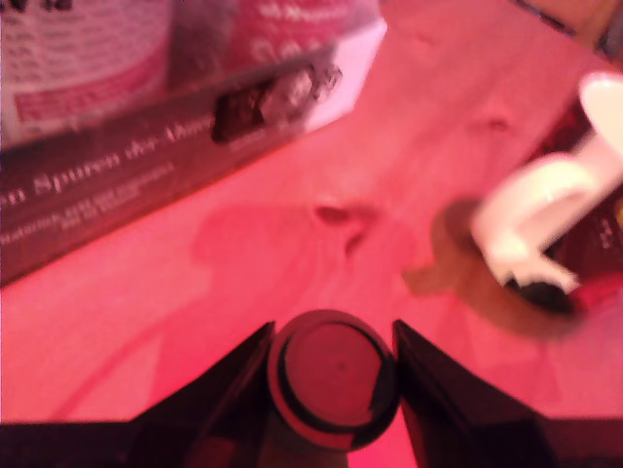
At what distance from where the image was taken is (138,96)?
0.418 ft

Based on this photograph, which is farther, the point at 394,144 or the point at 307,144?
the point at 394,144

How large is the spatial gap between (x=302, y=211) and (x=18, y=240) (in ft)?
0.349

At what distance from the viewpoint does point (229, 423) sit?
8.5 cm

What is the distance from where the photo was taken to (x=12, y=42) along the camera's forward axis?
9.1cm

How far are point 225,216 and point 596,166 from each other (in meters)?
0.138

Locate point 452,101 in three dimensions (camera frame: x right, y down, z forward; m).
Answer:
(0.093, -0.092, 0.298)

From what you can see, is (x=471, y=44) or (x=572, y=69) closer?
(x=471, y=44)

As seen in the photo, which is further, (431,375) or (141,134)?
(141,134)

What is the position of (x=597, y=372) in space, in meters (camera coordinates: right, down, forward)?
(0.124, 0.059, 0.193)

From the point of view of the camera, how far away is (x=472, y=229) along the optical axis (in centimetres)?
17.4

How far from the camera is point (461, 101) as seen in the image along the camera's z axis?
0.992 ft

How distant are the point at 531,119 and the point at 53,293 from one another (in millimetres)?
314

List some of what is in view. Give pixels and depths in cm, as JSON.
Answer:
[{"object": "dark capsule", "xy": [336, 374], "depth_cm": 10.2}, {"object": "dark box", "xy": [147, 186], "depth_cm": 15.4}]

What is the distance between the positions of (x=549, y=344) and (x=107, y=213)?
7.36 inches

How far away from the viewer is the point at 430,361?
9.9cm

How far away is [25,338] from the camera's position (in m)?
0.131

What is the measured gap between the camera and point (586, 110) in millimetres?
161
